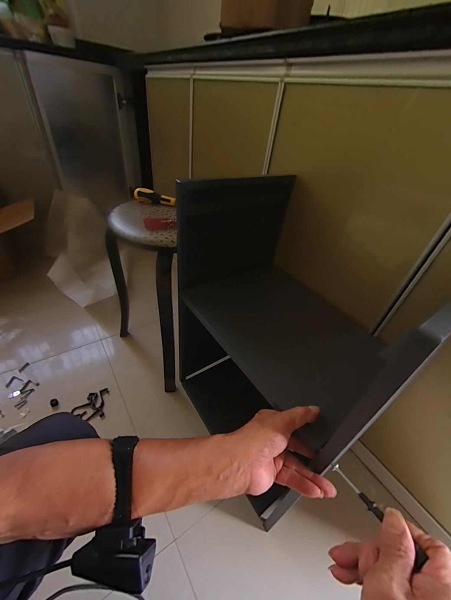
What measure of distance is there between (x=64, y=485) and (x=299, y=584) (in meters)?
0.513

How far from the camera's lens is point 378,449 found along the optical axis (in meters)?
0.811

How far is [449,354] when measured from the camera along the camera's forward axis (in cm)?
82.6

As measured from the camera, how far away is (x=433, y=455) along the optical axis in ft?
2.385

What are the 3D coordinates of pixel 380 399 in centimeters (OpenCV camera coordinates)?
(31.4, 20.1, 49.1)

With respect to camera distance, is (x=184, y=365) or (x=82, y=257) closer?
(x=184, y=365)

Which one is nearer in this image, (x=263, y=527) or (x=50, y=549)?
(x=50, y=549)

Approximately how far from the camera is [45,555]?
0.892ft

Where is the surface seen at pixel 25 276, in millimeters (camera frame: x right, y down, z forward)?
(-838, -97, 1018)

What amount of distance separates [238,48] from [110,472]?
2.709 feet

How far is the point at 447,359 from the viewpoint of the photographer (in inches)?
32.54

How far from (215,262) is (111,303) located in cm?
68.6

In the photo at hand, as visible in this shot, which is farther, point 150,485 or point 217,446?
point 217,446

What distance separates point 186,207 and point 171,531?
63.6cm

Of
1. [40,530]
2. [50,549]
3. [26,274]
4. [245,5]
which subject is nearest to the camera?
[40,530]

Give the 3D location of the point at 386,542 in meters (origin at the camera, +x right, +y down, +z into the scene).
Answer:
(0.148, 0.223, 0.223)

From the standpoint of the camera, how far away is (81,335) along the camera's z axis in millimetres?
1064

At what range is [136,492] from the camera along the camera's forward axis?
0.237 metres

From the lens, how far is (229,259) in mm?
572

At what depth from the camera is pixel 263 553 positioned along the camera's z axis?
48.3 cm

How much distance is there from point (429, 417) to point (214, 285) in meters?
0.823

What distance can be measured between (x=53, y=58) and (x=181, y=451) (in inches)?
68.84

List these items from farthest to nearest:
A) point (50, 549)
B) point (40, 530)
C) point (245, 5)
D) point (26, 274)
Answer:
point (26, 274) → point (245, 5) → point (50, 549) → point (40, 530)
